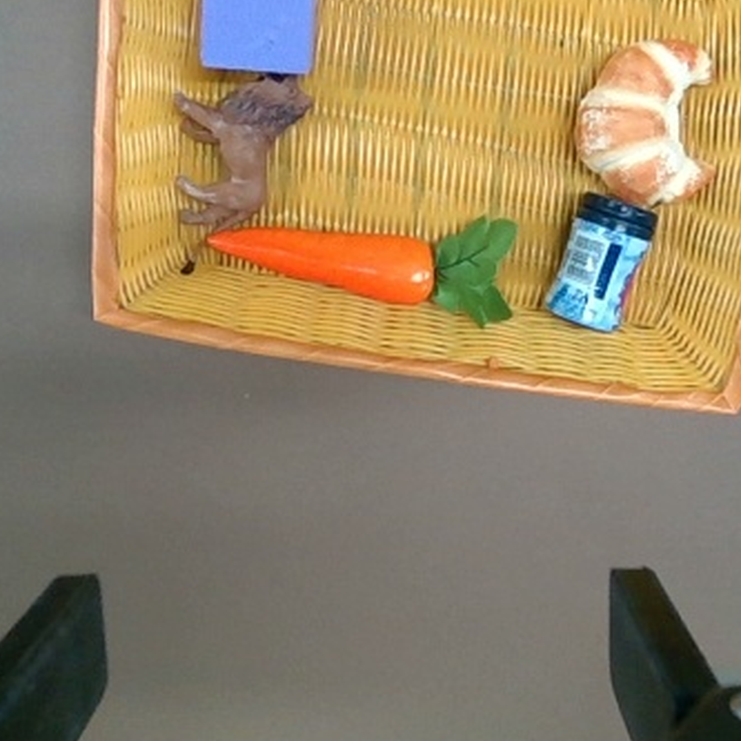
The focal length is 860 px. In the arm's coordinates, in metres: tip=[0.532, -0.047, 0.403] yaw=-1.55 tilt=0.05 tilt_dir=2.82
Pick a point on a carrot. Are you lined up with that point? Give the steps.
Carrot: pixel (394, 268)
Spot straight below the gripper: (403, 271)
Gap right in the picture ≈ -0.005 m
Gap up in the picture ≈ 0.002 m
Picture right, in the arm's axes = (cos(yaw), sin(yaw)) = (cos(-1.55), sin(-1.55)) = (0.021, -1.000)
Picture up, in the arm's axes = (-sin(yaw), cos(yaw)) = (1.000, 0.021)
Move = gap right · picture right + gap up · picture up = -0.005 · (0.021, -1.000) + 0.002 · (1.000, 0.021) = (0.002, 0.005) m
New position = tip + move = (0.532, -0.047) + (0.002, 0.005) = (0.534, -0.042) m
Distance to move = √(0.002² + 0.005²) = 0.005 m
Lined up (within 0.02 m)? 0.005 < 0.02, so yes
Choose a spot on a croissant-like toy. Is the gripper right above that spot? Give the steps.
Croissant-like toy: pixel (626, 132)
Spot straight below the gripper: (403, 271)
Gap right in the picture ≈ 0.131 m
Gap up in the picture ≈ 0.083 m
Picture right, in the arm's axes = (cos(yaw), sin(yaw)) = (cos(-1.55), sin(-1.55)) = (0.021, -1.000)
Picture up, in the arm's axes = (-sin(yaw), cos(yaw)) = (1.000, 0.021)
Move = gap right · picture right + gap up · picture up = 0.131 · (0.021, -1.000) + 0.083 · (1.000, 0.021) = (0.086, -0.129) m
New position = tip + move = (0.532, -0.047) + (0.086, -0.129) = (0.618, -0.176) m
Distance to move = √(0.086² + (-0.129)²) = 0.155 m
Lined up (within 0.02 m)? 0.155 ≥ 0.02, so no
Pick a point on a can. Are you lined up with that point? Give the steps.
Can: pixel (613, 232)
Spot straight below the gripper: (403, 271)
Gap right in the picture ≈ 0.125 m
Gap up in the picture ≈ 0.024 m
Picture right, in the arm's axes = (cos(yaw), sin(yaw)) = (cos(-1.55), sin(-1.55)) = (0.021, -1.000)
Picture up, in the arm's axes = (-sin(yaw), cos(yaw)) = (1.000, 0.021)
Move = gap right · picture right + gap up · picture up = 0.125 · (0.021, -1.000) + 0.024 · (1.000, 0.021) = (0.027, -0.124) m
New position = tip + move = (0.532, -0.047) + (0.027, -0.124) = (0.559, -0.171) m
Distance to move = √(0.027² + (-0.124)²) = 0.127 m
Lined up (within 0.02 m)? 0.127 ≥ 0.02, so no
